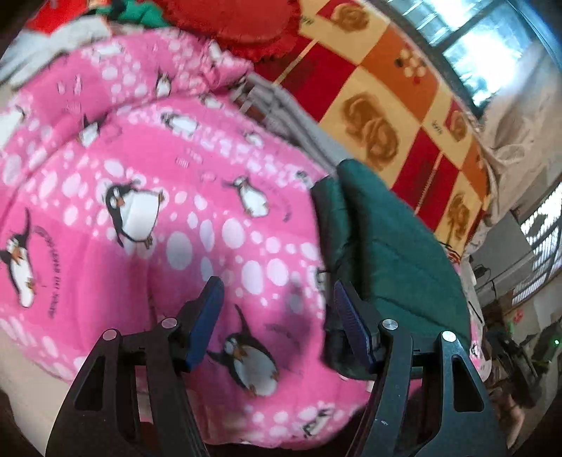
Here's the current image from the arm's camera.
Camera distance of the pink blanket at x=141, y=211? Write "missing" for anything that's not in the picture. Approx. 13.0 cm.
